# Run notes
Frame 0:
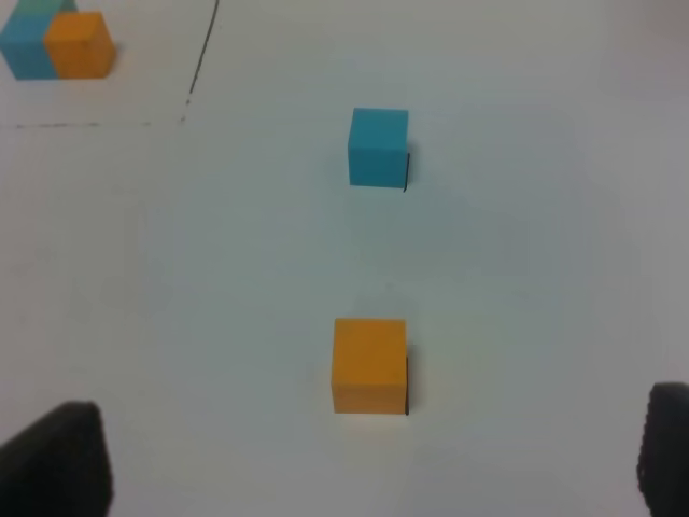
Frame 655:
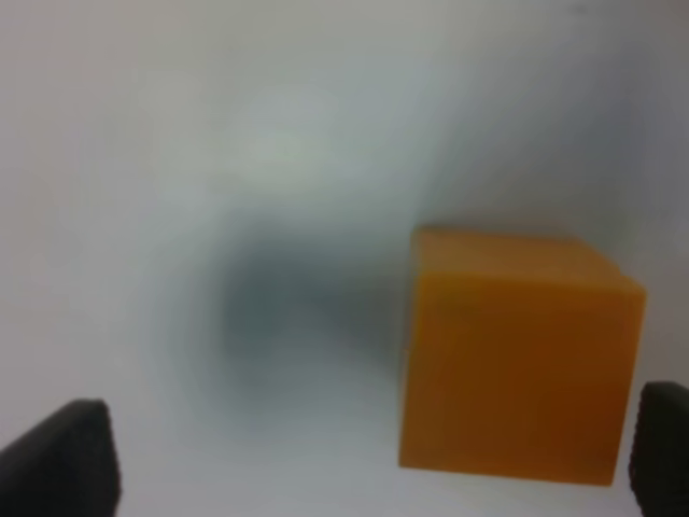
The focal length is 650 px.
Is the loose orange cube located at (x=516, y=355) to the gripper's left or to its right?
right
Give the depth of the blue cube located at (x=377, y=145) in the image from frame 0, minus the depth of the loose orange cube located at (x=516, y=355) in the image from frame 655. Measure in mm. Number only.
345
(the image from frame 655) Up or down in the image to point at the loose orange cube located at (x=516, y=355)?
up
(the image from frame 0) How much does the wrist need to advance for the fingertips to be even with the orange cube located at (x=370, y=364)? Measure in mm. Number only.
209
